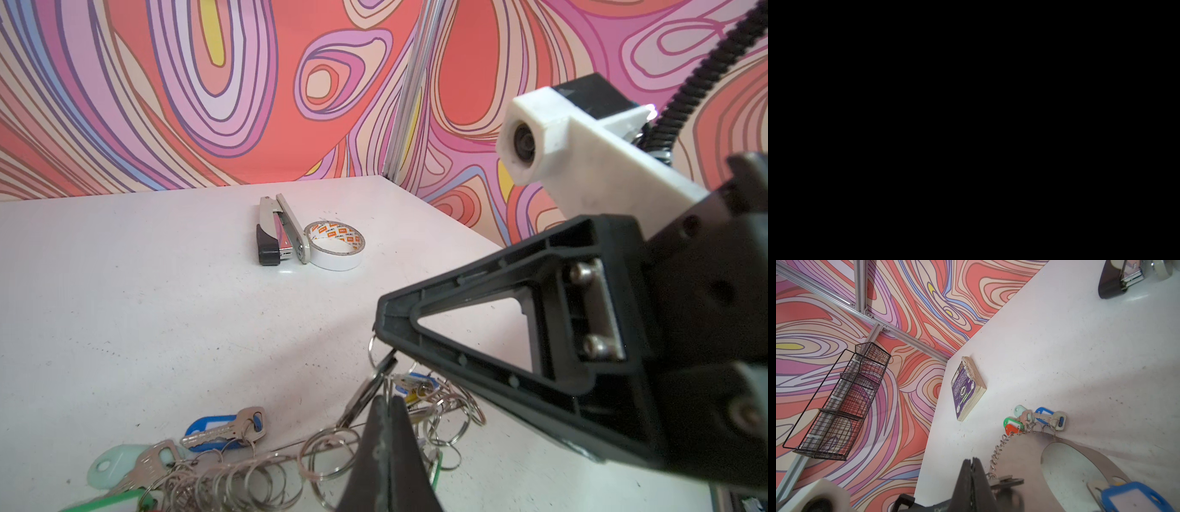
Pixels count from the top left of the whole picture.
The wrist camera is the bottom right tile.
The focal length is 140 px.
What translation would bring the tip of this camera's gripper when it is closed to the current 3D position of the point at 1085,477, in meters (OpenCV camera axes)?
(0.136, 0.051, 0.070)

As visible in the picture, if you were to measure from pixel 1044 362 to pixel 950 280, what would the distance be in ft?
1.425

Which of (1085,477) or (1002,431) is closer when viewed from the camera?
(1085,477)

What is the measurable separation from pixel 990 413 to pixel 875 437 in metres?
0.510

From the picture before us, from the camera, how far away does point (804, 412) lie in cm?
47.8

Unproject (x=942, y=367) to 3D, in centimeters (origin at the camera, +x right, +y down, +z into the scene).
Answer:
(-16.3, -9.8, 84.0)

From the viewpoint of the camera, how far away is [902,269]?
502 mm

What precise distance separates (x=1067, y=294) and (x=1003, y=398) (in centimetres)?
23.5

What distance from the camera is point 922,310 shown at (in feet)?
2.041

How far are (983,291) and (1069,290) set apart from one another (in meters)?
0.300

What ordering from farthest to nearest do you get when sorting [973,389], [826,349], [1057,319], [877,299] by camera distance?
[877,299]
[826,349]
[973,389]
[1057,319]

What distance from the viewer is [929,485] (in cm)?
46.6

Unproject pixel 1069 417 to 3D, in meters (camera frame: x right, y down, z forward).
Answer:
(0.142, 0.044, 0.202)

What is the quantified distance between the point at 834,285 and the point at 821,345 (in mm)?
240

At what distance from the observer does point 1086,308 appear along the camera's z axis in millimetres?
241

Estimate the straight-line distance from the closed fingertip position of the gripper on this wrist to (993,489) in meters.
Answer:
0.036

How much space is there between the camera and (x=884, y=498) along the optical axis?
536mm

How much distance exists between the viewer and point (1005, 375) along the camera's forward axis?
352 mm

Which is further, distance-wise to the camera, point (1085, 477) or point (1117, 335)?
point (1117, 335)

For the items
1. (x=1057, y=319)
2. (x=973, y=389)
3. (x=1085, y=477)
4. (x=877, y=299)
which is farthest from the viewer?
(x=877, y=299)

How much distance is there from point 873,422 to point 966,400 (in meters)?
0.438

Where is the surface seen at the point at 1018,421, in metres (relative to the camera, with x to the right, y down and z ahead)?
(0.092, 0.065, 0.269)

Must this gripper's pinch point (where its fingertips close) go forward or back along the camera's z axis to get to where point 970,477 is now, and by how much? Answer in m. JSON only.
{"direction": "back", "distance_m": 0.020}

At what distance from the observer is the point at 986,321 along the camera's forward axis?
0.602 m

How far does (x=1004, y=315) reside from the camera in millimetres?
465

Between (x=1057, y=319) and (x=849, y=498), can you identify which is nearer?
(x=849, y=498)

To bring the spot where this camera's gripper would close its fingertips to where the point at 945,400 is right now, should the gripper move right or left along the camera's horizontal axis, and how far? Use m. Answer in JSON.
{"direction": "left", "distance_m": 0.110}
